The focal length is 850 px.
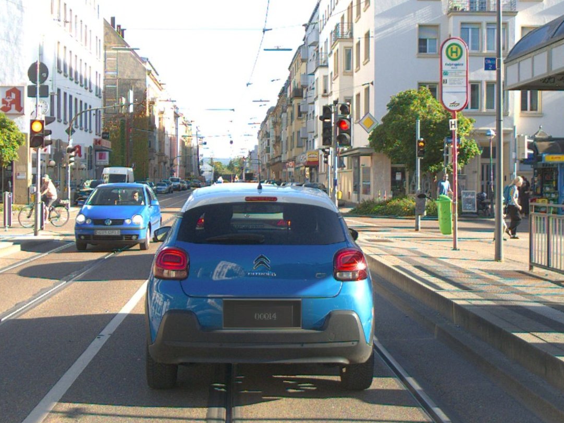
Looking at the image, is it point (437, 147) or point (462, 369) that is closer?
point (462, 369)

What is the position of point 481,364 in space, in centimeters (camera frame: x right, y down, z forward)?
(165, 120, 707)

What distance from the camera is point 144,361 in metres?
7.29

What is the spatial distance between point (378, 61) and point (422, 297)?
1588 inches

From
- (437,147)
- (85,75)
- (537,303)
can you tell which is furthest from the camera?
(85,75)

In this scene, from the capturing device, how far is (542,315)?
7.75m

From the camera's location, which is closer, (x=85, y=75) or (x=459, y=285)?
(x=459, y=285)

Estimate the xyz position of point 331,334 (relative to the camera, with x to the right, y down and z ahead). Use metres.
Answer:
(0.34, 0.80, 5.83)

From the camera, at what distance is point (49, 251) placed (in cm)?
1865

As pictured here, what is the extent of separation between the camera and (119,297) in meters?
11.0

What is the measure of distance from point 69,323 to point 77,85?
56.5 meters

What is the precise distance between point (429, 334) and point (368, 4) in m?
46.2

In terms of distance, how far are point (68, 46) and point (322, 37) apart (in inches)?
1064

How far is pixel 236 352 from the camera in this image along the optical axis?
579 centimetres

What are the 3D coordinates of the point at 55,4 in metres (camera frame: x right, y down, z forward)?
(-14.97, -13.02, 55.21)

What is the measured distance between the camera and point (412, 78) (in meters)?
49.4

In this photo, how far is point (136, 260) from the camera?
16316mm

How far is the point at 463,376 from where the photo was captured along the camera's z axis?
6.91 meters

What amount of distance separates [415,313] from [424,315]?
1.22 ft

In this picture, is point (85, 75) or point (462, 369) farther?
point (85, 75)

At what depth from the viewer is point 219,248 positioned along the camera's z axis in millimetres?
5930

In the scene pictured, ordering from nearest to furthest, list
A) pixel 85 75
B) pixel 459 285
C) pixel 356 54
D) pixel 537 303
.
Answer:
1. pixel 537 303
2. pixel 459 285
3. pixel 356 54
4. pixel 85 75

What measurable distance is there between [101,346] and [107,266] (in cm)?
777
